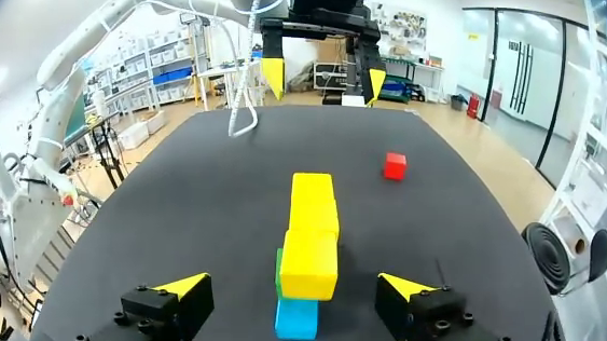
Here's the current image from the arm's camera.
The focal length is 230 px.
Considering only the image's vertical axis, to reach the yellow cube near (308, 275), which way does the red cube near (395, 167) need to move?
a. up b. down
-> b
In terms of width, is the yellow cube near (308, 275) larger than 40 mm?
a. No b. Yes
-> a
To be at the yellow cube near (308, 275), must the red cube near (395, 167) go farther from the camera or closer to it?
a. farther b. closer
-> b
